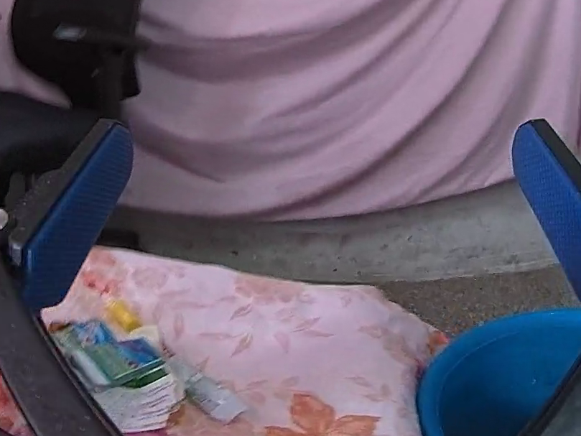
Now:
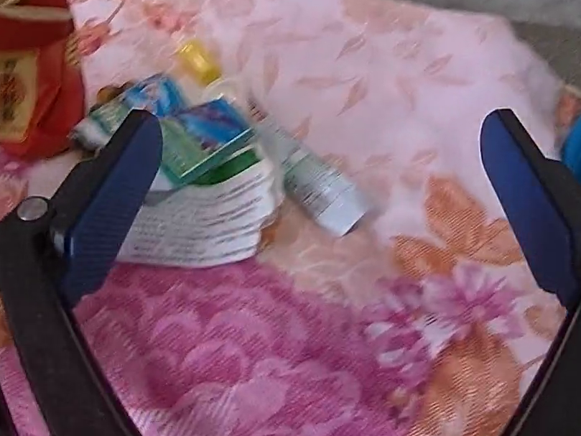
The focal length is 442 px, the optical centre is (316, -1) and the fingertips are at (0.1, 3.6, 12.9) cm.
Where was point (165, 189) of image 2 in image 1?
[103, 383]
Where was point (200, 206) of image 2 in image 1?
[127, 398]
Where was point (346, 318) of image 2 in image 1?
out of view
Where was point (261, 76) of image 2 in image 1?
[171, 330]
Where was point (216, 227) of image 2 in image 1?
[138, 411]
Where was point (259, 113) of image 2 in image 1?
[169, 352]
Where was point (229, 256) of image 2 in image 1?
[147, 427]
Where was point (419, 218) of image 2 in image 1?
[285, 416]
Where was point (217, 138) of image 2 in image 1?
[139, 360]
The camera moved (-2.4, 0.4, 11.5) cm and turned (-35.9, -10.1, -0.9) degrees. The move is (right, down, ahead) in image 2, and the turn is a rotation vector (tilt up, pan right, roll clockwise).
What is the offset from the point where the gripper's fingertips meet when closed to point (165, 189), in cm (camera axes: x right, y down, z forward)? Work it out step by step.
Same point in image 1: (103, 383)
Lens distortion: too large to triangulate
Estimated depth: about 15.3 cm
Right of the camera: about -5.8 cm
Down from the camera: about 7.4 cm
Offset = (right, down, depth) - fingertips = (-5.8, 7.4, 15.3) - (0.1, 3.6, 12.9) = (-5.9, 3.8, 2.4) cm
If I closed now, would that point be between the fingertips? no
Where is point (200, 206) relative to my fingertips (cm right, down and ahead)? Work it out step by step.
Same point in image 1: (127, 398)
Lens distortion: too large to triangulate
Estimated depth: about 16.1 cm
Right of the camera: about -4.7 cm
Down from the camera: about 8.4 cm
Offset = (right, down, depth) - fingertips = (-4.7, 8.4, 16.1) - (0.1, 3.6, 12.9) = (-4.8, 4.8, 3.2) cm
If I closed now, would that point be between the fingertips? no
